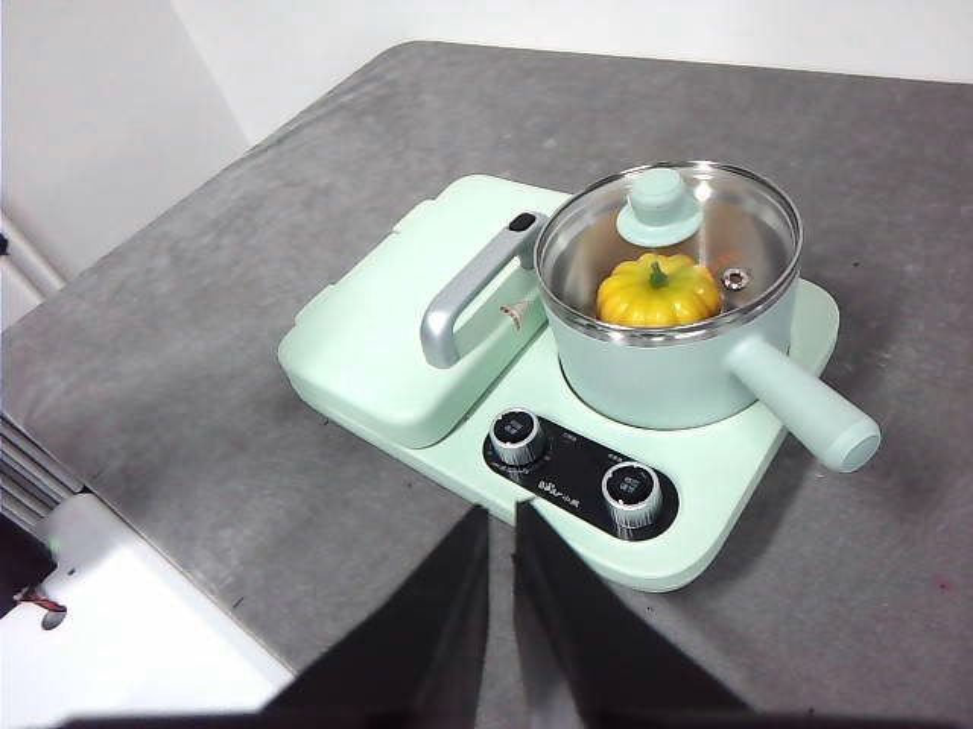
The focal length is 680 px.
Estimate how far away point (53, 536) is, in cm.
57.3
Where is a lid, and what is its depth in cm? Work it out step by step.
Location: (669, 228)
Endpoints: (539, 272), (801, 232)
Size in the image = sqrt((801 - 539)^2 + (272 - 232)^2) = 265 px
Actual size ≈ 15.4 cm
Distance from the camera = focal length * actual size / size in the image = 680 * 15.4 / 265 = 39.5 cm
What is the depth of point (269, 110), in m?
1.518
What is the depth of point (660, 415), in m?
0.422
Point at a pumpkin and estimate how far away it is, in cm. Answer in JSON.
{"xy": [657, 293], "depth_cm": 44.1}
